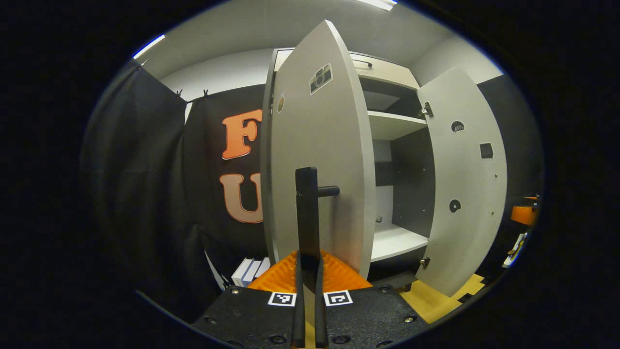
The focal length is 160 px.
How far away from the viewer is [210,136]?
0.421 meters

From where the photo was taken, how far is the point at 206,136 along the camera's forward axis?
1.391ft

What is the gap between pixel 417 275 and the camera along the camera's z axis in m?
0.194

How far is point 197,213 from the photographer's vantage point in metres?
0.425

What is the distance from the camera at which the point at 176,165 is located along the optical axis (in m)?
0.423

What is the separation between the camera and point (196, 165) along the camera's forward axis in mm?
426
